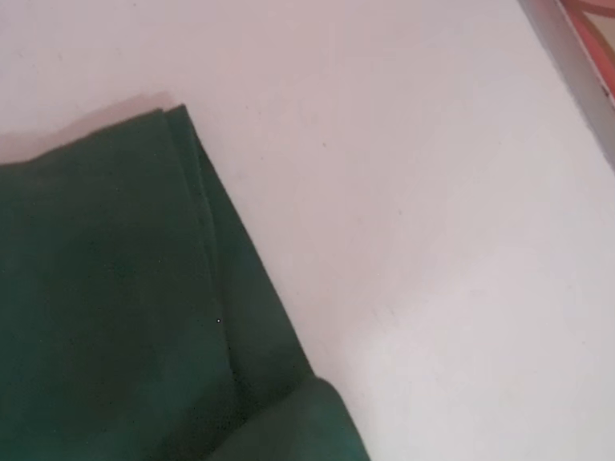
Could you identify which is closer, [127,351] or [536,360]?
[127,351]

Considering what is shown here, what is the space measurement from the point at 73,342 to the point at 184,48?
0.303ft

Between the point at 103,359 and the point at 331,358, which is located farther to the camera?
the point at 331,358

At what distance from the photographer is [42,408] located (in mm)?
135

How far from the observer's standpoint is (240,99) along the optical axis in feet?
0.579

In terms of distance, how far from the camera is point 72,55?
0.535ft

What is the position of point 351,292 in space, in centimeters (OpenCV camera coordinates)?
(1.3, 1.9, 17.6)

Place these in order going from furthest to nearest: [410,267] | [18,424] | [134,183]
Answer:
[410,267], [134,183], [18,424]

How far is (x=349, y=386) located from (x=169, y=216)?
7.5 centimetres

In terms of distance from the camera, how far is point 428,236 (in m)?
0.187

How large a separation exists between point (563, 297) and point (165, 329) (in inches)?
5.51

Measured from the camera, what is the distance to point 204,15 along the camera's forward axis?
17.8cm

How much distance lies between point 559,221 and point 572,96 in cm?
4.7

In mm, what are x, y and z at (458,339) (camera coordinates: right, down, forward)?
(50, 35, 184)

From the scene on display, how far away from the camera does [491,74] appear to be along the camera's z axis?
0.207m

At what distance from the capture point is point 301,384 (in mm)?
155

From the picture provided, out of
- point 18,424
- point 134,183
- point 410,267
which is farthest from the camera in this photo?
point 410,267

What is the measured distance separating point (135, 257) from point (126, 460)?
0.172 feet

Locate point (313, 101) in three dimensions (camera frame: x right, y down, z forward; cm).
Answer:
(0.1, -4.0, 18.4)

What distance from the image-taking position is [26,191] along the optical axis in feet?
0.480

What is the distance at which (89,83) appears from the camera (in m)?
0.163

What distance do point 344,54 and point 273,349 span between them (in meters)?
0.097

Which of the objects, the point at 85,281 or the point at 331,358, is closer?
the point at 85,281
